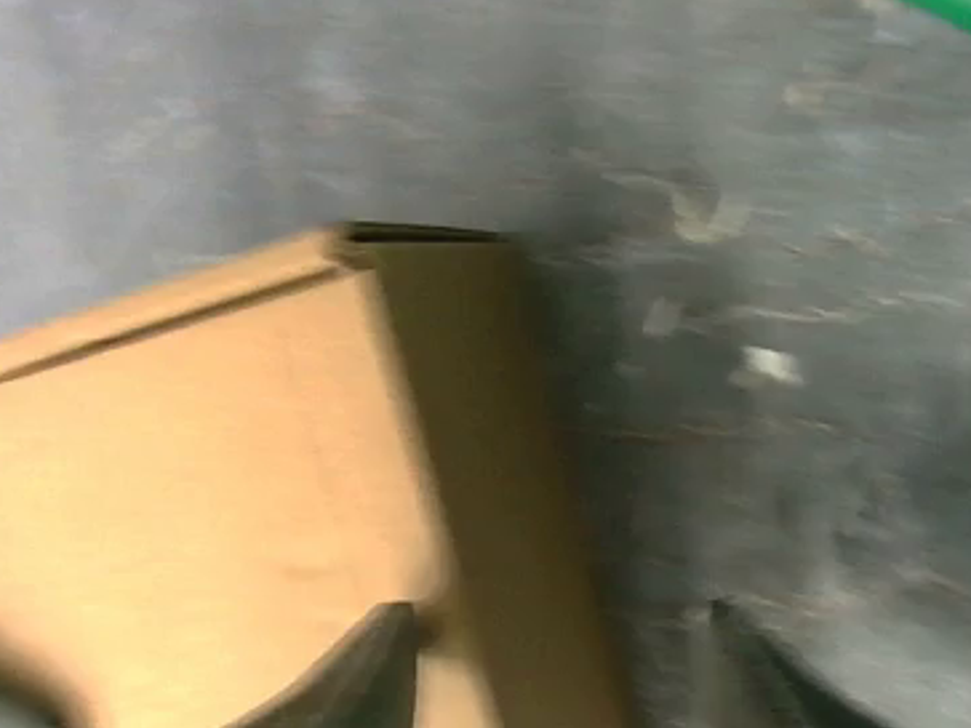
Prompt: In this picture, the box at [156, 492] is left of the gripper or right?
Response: Left

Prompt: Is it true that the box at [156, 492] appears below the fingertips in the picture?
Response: No

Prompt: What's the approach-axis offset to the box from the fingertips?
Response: 2.5 cm

